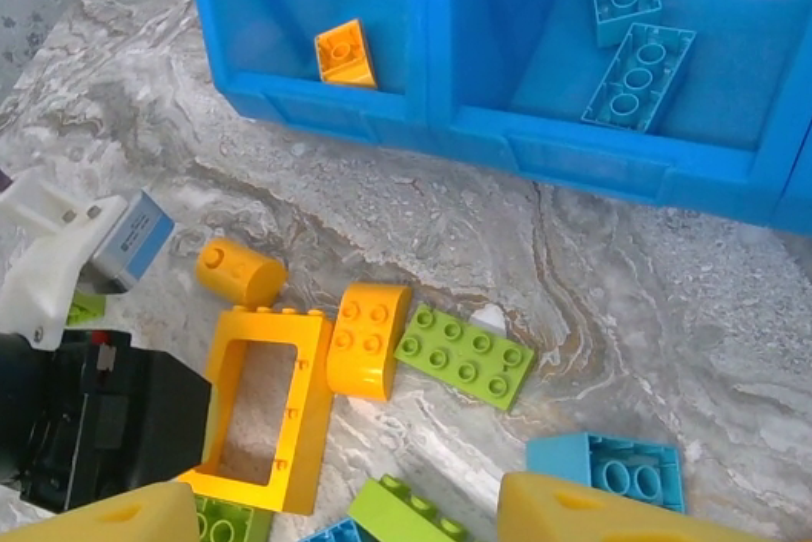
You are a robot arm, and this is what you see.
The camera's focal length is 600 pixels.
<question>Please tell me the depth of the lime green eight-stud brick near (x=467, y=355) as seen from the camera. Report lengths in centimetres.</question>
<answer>About 29.7 cm.</answer>
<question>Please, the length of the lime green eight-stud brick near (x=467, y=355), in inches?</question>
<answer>around 2.5 in</answer>
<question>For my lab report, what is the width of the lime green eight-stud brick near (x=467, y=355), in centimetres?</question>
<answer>Somewhere near 3.3 cm.</answer>
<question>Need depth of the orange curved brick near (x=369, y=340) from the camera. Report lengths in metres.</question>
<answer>Close to 0.306 m.</answer>
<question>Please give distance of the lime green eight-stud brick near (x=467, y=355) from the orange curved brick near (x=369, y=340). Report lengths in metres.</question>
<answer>That's roughly 0.049 m.</answer>
